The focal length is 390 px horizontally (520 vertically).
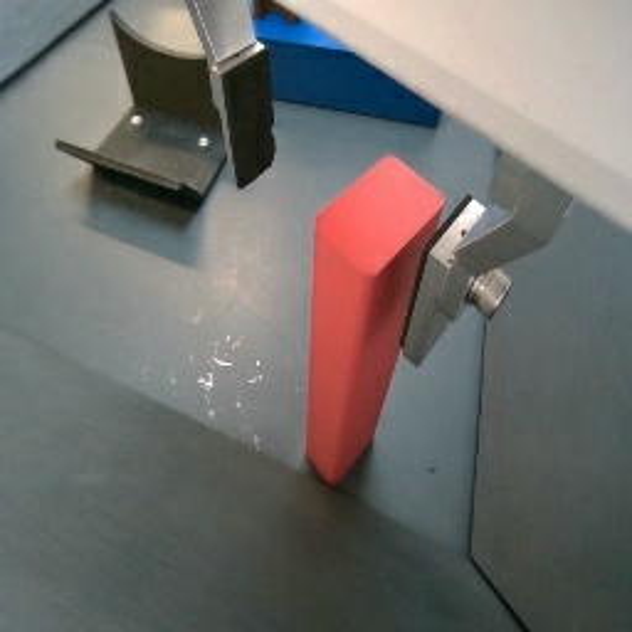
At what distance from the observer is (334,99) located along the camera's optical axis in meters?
0.408

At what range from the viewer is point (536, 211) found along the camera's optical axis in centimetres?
8.7

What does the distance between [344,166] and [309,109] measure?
0.079 metres

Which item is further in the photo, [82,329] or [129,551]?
[82,329]

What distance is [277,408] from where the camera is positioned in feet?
0.852

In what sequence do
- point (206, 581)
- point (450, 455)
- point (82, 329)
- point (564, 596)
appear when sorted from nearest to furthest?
1. point (206, 581)
2. point (564, 596)
3. point (450, 455)
4. point (82, 329)

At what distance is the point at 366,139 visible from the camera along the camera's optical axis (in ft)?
1.290

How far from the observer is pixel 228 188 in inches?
14.02

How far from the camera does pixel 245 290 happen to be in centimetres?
30.4

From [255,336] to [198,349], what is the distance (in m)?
0.041

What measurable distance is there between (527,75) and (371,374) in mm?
114

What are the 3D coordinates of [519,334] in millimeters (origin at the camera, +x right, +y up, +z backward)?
(141, -9, -257)

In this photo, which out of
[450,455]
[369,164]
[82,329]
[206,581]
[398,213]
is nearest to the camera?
[398,213]

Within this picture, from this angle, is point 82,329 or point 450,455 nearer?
point 450,455

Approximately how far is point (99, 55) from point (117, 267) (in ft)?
0.885

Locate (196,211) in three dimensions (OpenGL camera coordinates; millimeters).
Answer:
(-100, 70, -342)

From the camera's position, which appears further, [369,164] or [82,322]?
[369,164]

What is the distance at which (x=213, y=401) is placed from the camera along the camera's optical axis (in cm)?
26.1

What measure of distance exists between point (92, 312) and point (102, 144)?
0.491ft

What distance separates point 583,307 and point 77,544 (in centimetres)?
27.7

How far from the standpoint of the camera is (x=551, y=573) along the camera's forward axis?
17.9 centimetres

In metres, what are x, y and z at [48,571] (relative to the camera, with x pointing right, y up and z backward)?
(-0.091, -0.067, -0.132)

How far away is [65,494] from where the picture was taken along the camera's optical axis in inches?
6.36
